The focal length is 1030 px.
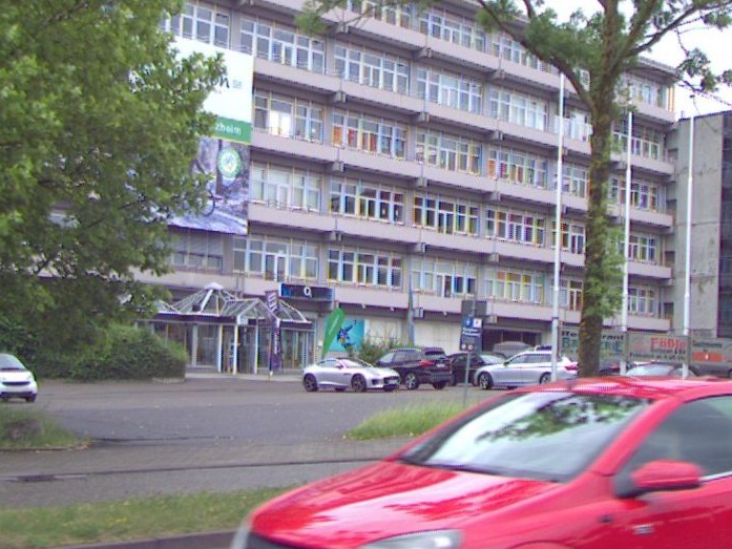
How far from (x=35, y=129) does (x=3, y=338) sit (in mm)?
32426

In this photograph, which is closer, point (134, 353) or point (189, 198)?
point (189, 198)

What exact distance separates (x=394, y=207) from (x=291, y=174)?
9.33 meters

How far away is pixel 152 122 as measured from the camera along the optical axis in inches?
702

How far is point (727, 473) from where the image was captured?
514 cm

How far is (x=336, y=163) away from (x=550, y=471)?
6185cm

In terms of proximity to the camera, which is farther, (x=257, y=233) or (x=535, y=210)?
(x=535, y=210)

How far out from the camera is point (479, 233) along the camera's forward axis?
7551 centimetres

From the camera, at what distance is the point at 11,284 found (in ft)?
54.8

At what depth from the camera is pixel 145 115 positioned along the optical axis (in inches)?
710

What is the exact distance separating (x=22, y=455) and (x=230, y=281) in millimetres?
46015

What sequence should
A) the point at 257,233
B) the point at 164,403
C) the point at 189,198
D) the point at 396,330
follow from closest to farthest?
the point at 189,198 → the point at 164,403 → the point at 396,330 → the point at 257,233

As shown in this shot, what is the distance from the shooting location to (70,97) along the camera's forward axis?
16820mm

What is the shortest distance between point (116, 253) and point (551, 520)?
575 inches

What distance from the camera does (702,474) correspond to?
503 cm

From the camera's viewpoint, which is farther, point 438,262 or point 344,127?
point 438,262

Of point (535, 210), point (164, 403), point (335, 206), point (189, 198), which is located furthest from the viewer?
point (535, 210)

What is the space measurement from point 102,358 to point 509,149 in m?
43.1

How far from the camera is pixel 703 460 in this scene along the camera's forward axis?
5.16 metres

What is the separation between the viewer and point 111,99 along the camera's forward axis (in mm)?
17091

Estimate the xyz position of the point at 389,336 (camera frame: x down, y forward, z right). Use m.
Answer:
(3.36, 58.23, 1.15)

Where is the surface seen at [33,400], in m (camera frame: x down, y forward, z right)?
(2.37, 19.71, -6.57)

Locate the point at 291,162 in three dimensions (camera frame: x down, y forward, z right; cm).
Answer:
(-682, 6557, -482)
